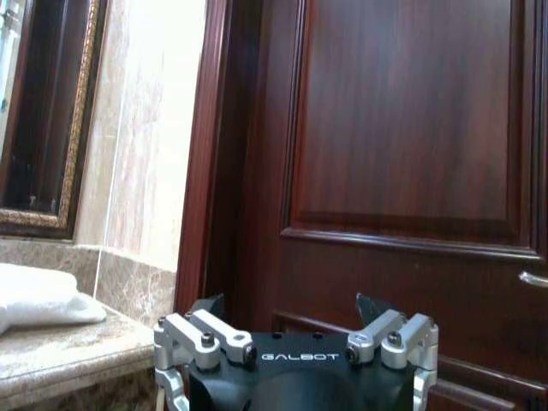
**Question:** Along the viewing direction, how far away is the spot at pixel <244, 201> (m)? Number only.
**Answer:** 0.696

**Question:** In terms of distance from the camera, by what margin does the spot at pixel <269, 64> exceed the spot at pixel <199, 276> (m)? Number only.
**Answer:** 0.108

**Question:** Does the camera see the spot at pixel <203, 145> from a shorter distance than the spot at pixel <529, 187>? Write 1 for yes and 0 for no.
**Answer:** 0

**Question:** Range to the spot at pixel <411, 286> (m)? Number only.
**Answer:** 0.474

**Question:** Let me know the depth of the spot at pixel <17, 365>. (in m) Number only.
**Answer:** 0.444

